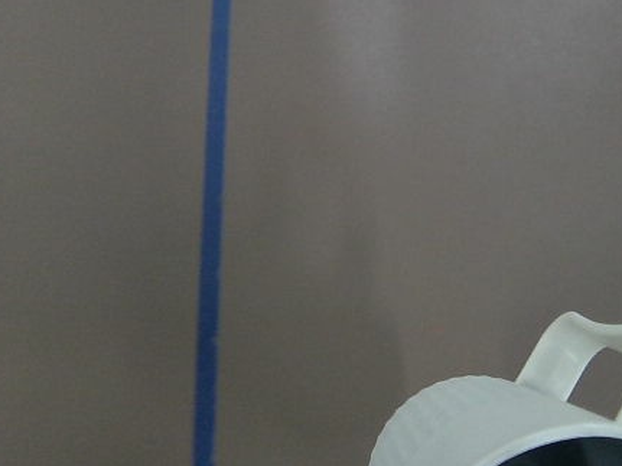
- depth reading for pixel (543,59) (metres): 0.37
- pixel (482,212) range from camera (metres): 0.35
- farther target (pixel (195,372), pixel (468,463)): pixel (195,372)
